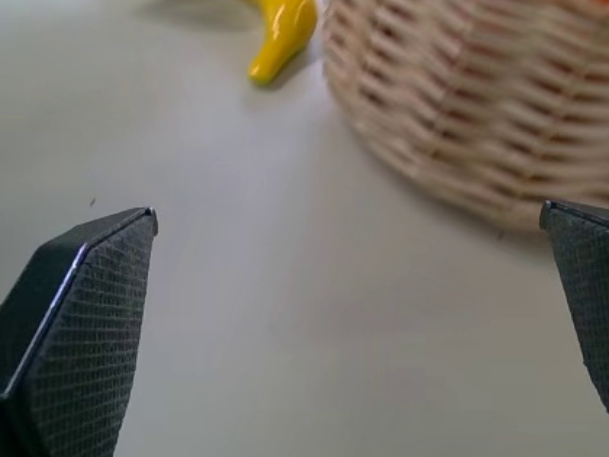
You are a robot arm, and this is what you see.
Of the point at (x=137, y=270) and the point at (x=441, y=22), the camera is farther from the point at (x=441, y=22).
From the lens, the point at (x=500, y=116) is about 189 millimetres away.
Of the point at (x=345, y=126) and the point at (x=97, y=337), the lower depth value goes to the point at (x=97, y=337).
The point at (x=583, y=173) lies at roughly 193 millimetres from the camera.
